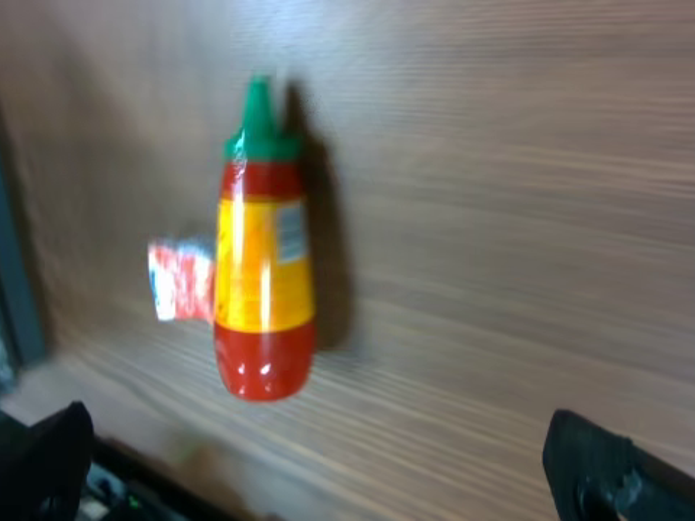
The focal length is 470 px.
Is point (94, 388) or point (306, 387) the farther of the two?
point (94, 388)

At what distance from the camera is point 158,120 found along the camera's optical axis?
1.036 ft

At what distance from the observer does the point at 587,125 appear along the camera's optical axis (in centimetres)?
20.5

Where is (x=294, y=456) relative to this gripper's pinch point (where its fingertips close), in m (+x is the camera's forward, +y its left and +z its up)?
(0.278, 0.037, -0.122)

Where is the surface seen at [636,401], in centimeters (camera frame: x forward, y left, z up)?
(23.6, -14.0, -6.9)

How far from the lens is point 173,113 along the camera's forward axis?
30.7 centimetres

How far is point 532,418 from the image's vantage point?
0.265 metres

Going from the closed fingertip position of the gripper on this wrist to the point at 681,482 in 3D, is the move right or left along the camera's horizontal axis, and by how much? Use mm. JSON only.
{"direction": "right", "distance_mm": 52}

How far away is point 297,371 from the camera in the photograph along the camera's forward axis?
0.281 m

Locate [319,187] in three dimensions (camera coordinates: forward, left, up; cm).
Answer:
(27.6, 1.7, 4.3)

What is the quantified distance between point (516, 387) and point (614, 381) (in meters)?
0.047

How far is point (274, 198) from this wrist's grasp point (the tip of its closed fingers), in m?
0.172

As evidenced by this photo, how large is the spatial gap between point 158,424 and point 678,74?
0.477 metres

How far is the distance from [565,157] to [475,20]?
7.2 cm

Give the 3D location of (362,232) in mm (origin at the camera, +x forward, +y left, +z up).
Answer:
(273, -8, 16)

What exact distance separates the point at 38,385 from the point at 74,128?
375 millimetres

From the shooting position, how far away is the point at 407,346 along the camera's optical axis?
0.941 feet

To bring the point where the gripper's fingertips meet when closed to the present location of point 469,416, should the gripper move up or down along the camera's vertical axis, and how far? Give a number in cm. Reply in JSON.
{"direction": "down", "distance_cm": 5.8}

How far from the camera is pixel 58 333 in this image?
1.600 feet

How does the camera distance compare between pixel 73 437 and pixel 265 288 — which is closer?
pixel 73 437

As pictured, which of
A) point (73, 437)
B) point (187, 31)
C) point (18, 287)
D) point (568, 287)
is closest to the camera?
point (73, 437)

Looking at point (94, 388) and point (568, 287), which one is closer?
point (568, 287)

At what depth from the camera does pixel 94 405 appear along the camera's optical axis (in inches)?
19.97

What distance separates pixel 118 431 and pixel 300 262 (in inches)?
14.96

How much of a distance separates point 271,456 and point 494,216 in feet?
0.902

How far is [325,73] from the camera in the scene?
250 mm

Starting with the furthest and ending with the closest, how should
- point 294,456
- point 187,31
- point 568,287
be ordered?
point 294,456, point 187,31, point 568,287
